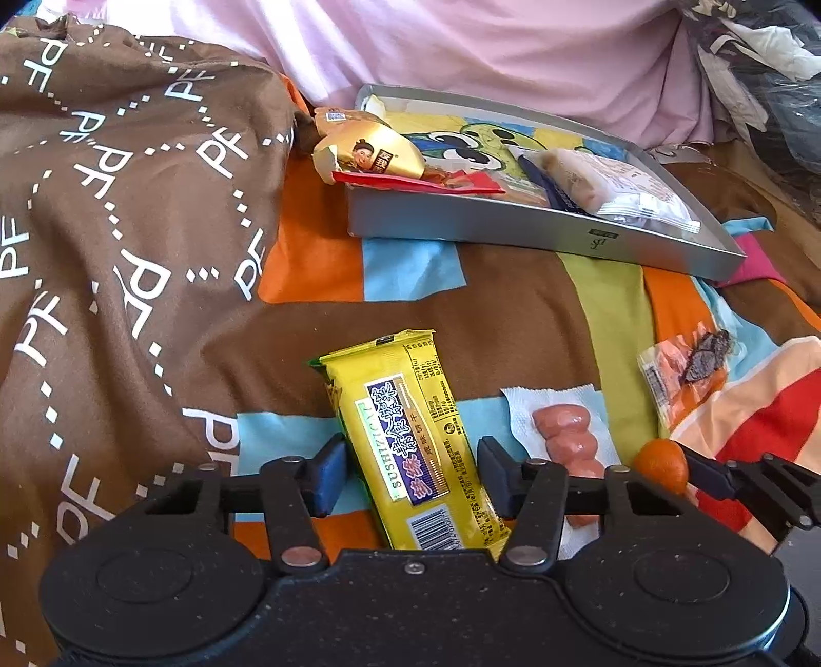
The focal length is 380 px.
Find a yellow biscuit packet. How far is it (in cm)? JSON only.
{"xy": [389, 392], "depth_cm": 14.4}
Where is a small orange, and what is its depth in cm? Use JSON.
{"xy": [662, 462], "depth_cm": 16.8}
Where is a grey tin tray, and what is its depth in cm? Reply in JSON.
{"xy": [386, 214], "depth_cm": 21.3}
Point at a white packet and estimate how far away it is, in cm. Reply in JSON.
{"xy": [614, 191], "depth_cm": 20.7}
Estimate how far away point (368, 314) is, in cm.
20.6
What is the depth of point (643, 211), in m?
0.209
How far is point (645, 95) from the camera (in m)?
0.390
